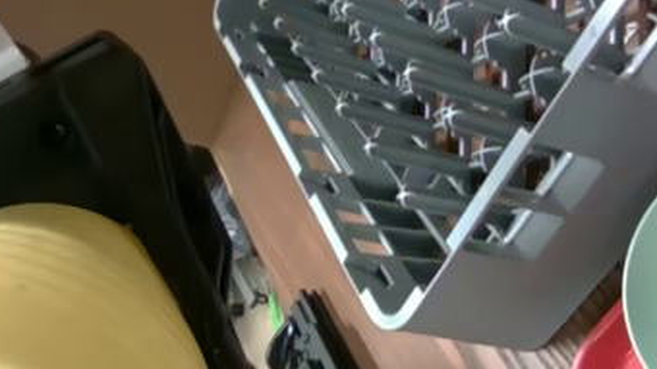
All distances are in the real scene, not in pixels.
| straight-line distance point (x=312, y=344) to point (x=194, y=300) | 44.9 centimetres |
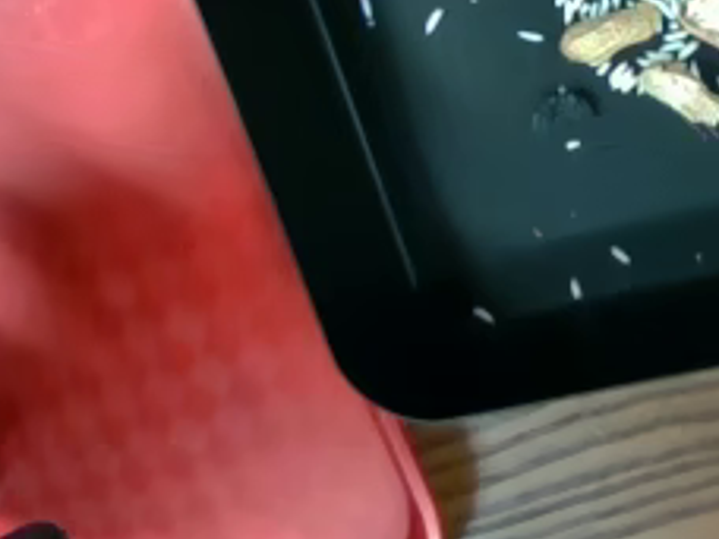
| straight-line distance point (x=118, y=401) to point (x=685, y=304) | 18.6 centimetres |
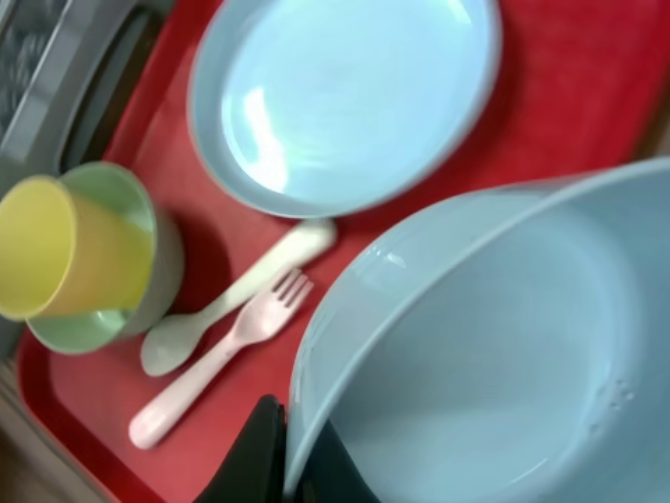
| straight-line distance point (x=122, y=404) to point (x=197, y=363) | 7.5 centimetres |
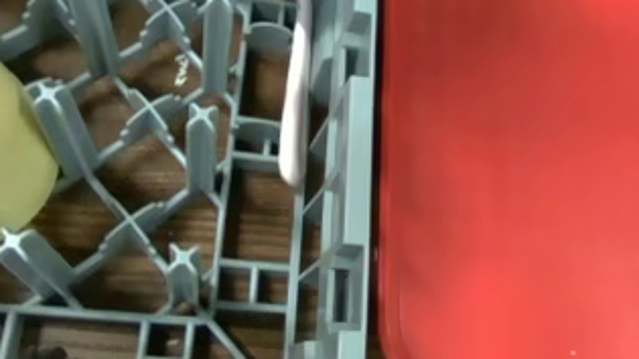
| straight-line distance point (x=165, y=82) to point (x=175, y=278) | 12.4 centimetres |
